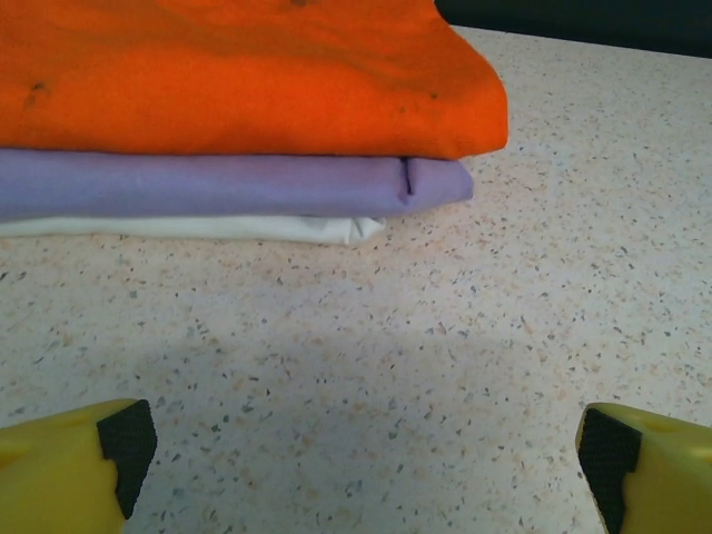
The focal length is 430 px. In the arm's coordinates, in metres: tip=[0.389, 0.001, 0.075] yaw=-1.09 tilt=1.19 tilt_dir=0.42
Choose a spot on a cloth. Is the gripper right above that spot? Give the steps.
Cloth: pixel (42, 183)
Where the gripper would land: (332, 496)
Offset right in the image ≈ -0.118 m
Offset up in the image ≈ 0.092 m
Image right, in the arm's axes = (cos(yaw), sin(yaw)) = (cos(-1.09), sin(-1.09)) = (0.462, -0.887)
Image up, in the arm's axes = (-sin(yaw), cos(yaw)) = (0.887, 0.462)
Move = offset right · image right + offset up · image up = -0.118 · (0.462, -0.887) + 0.092 · (0.887, 0.462) = (0.027, 0.147) m
Goal = tip + move = (0.389, 0.001) + (0.027, 0.147) = (0.416, 0.148) m
Length of the move = √(0.027² + 0.147²) = 0.149 m
Lined up (within 0.02 m)? 0.149 ≥ 0.02, so no
